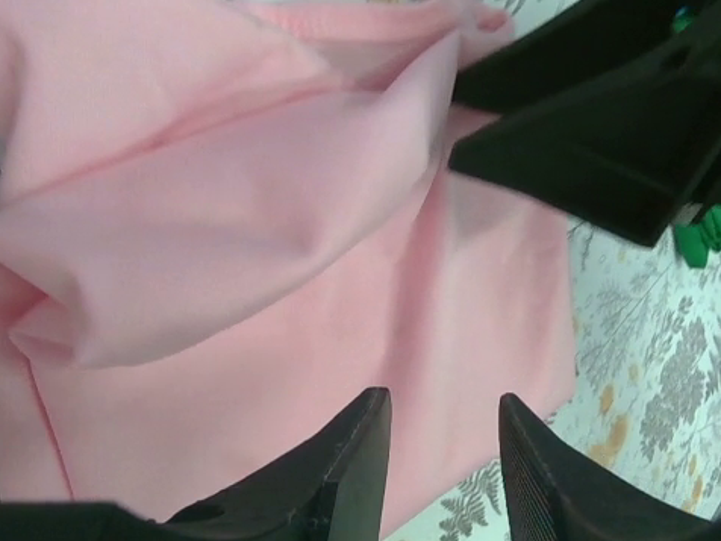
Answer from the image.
Sideways distance, fingertips to the pink cloth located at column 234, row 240 (mm)? Digits only. Positive means left.
+60

Does the TCP fall short of the pink cloth after 100 mm along its heading? Reply YES or NO.
NO

